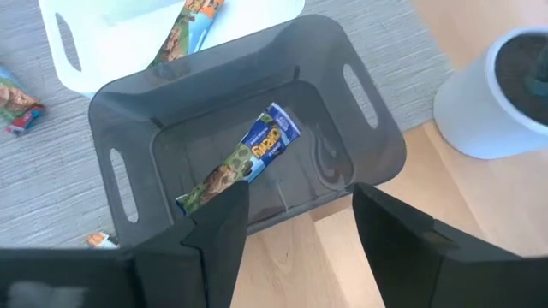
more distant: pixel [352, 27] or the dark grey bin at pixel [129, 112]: pixel [352, 27]
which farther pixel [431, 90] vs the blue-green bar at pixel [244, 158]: pixel [431, 90]
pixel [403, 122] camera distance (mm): 276
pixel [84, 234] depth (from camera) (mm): 243
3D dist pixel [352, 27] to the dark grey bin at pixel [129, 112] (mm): 240
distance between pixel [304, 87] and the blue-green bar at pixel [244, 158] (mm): 99
